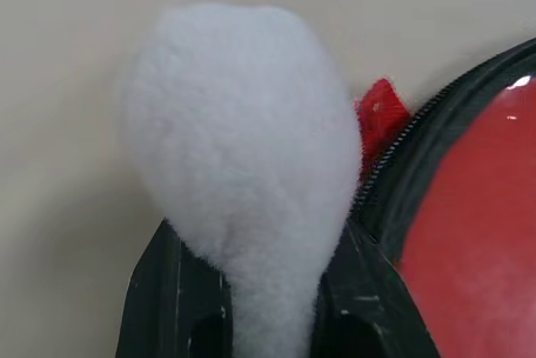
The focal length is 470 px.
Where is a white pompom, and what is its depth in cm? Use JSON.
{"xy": [238, 173], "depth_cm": 6.0}
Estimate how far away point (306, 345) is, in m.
0.065
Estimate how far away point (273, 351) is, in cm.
6.3
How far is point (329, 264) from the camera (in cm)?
6.6
